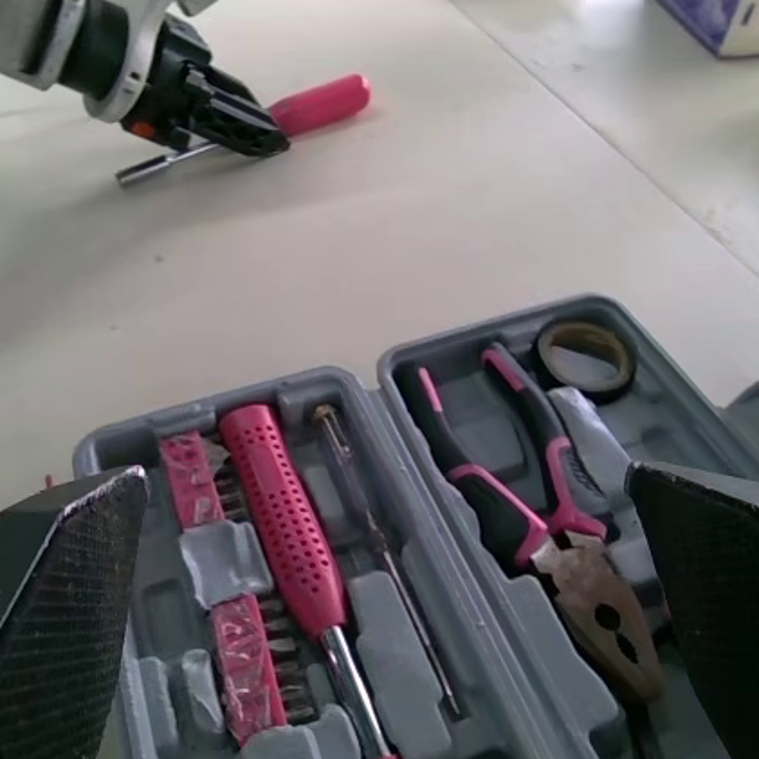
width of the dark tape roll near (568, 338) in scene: 4.3 centimeters
